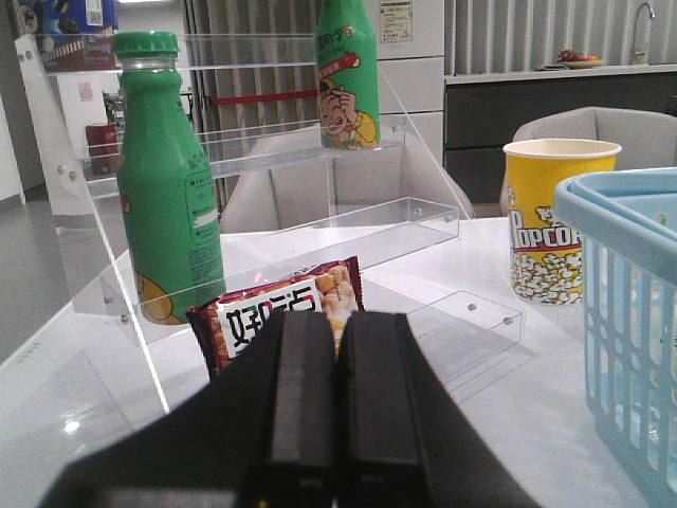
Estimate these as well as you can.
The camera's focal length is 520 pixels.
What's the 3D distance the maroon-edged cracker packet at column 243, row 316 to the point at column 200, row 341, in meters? around 0.033 meters
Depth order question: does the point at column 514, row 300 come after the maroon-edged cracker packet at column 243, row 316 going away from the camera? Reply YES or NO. YES
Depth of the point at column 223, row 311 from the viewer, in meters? around 0.350 meters
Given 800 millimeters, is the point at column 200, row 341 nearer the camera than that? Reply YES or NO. YES
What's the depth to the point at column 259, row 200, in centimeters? around 105.0 centimeters
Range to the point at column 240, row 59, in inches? around 20.1 inches
